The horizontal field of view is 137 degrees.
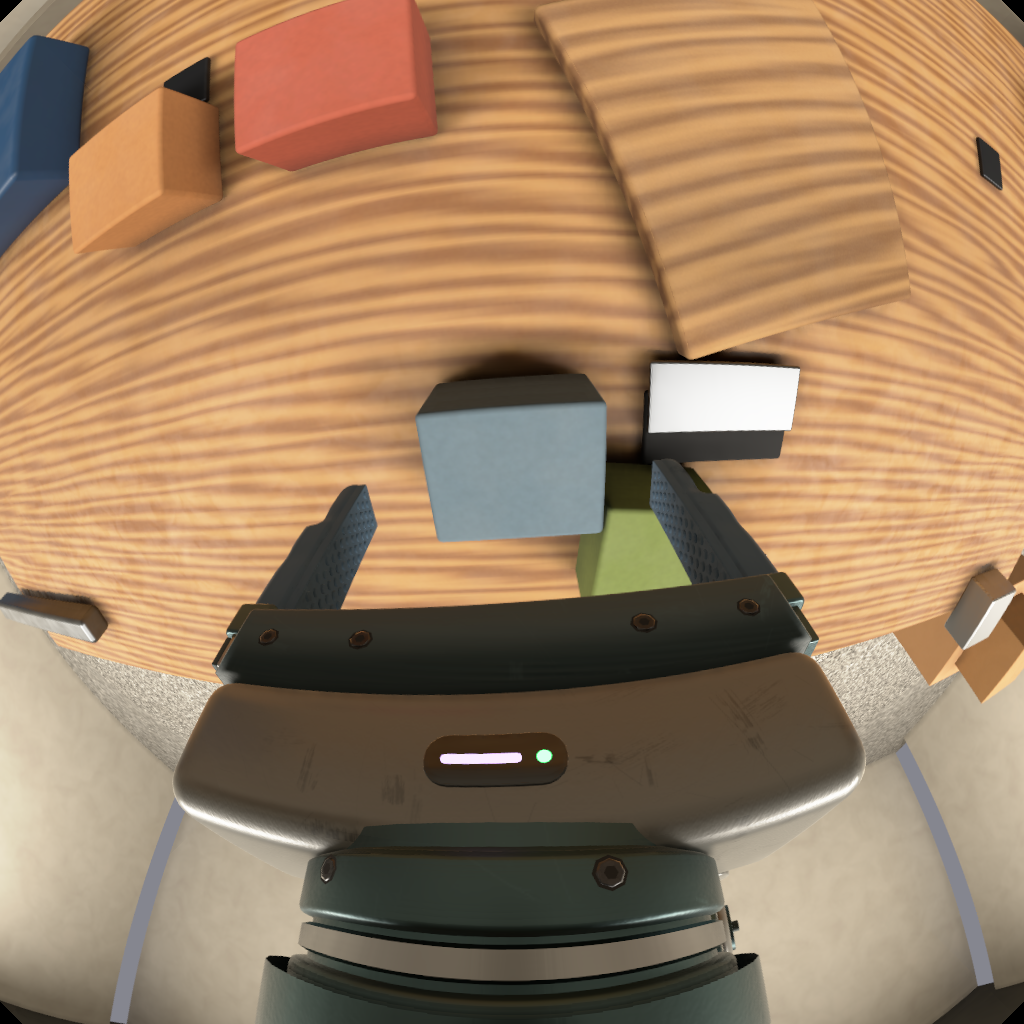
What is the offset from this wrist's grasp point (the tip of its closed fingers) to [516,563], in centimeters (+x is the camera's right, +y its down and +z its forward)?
(0.5, 5.3, 21.8)

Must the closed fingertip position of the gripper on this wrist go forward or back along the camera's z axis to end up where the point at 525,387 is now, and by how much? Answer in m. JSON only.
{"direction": "forward", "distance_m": 0.100}

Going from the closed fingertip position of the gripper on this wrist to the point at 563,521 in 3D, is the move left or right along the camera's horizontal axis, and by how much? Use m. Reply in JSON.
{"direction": "right", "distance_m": 0.034}

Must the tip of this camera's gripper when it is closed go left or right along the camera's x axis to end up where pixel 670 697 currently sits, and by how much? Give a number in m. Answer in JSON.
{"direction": "right", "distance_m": 0.024}

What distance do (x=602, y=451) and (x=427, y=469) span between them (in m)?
0.104

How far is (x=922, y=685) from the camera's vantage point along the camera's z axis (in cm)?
226.1

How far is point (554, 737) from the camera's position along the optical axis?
2.02 inches

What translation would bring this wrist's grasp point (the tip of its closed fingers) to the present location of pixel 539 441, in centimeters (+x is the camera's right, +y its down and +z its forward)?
(1.7, -3.3, 7.8)

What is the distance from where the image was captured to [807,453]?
1.053 ft

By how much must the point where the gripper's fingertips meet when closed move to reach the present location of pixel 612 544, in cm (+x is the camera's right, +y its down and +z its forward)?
(6.8, 2.9, 11.5)

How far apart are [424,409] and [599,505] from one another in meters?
0.122

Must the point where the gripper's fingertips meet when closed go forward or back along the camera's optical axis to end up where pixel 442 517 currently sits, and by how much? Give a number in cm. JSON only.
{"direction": "forward", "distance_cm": 10.4}

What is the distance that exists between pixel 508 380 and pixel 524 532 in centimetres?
10.4

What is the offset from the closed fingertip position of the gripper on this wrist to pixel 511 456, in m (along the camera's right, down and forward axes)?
(0.001, -0.025, 0.083)

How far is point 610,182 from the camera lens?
0.723ft

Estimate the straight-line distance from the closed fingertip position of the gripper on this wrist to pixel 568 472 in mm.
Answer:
96

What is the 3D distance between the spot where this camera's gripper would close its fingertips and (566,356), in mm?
165

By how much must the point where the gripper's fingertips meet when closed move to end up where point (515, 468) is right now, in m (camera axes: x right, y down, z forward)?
(0.003, -0.018, 0.087)

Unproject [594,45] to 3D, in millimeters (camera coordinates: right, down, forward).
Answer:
(52, -292, 147)

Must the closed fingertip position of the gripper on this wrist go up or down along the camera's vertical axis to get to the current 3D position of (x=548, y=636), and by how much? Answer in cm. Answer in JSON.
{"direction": "down", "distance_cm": 2.8}
